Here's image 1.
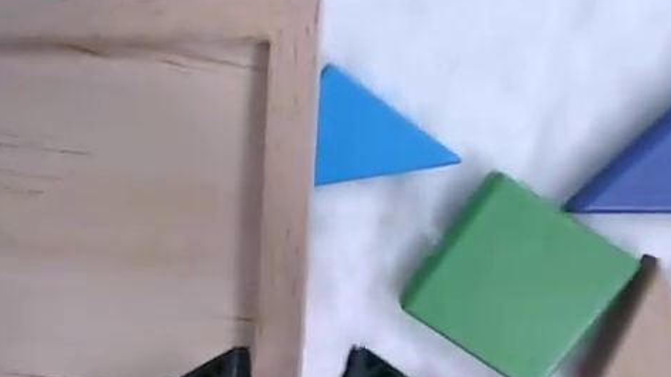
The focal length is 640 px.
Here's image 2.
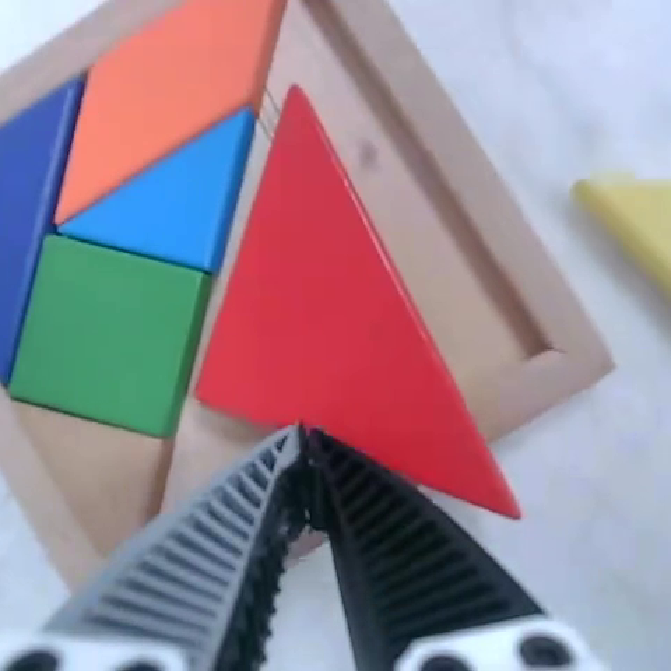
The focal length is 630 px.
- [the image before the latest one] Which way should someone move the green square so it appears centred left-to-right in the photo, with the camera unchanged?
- left
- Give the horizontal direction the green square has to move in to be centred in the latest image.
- right
